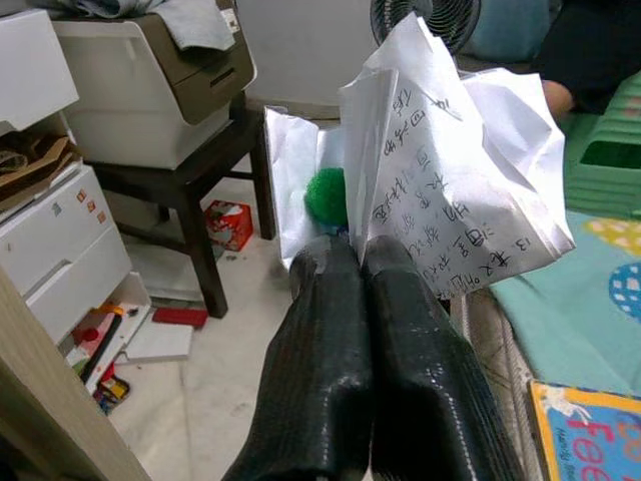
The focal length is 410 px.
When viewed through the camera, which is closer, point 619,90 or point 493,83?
point 493,83

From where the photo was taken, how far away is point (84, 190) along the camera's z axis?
2.833 feet

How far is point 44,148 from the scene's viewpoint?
2.540 ft

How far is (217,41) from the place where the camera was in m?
0.825

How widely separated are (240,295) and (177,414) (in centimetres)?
37.7

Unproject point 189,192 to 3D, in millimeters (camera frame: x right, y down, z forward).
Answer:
(-280, -95, 898)

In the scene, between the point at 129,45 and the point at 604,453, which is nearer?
the point at 604,453

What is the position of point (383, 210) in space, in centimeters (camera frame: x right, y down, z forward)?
(1.6, -0.6, 10.4)

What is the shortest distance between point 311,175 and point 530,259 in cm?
6.4

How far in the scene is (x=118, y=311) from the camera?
1.085 metres

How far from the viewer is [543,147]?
4.41 inches

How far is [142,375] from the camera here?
1.017 metres

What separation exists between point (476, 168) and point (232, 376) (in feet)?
3.315

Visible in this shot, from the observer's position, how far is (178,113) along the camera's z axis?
78.8cm

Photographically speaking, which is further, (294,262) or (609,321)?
(609,321)

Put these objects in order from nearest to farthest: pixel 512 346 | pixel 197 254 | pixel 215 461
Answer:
1. pixel 512 346
2. pixel 215 461
3. pixel 197 254

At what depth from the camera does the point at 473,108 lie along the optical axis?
10.7 centimetres

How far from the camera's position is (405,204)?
0.101 metres

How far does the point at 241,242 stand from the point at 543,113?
4.255ft

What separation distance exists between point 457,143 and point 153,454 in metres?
0.985

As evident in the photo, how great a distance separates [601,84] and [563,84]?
0.110 m

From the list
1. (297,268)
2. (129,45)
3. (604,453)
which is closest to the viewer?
(297,268)

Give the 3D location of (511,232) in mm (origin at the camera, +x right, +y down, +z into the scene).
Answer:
(44, -1, 94)
